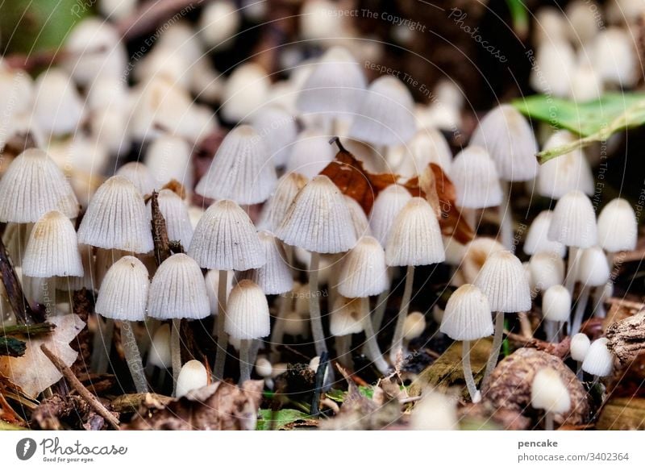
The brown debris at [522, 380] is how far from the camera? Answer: The image puts the brown debris at [522, 380] at a depth of 6.5 inches.
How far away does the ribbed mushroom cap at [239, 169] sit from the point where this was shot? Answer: From the lens, the ribbed mushroom cap at [239, 169] is about 6.8 inches away.
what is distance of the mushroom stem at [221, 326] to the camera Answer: The image puts the mushroom stem at [221, 326] at a depth of 6.6 inches.
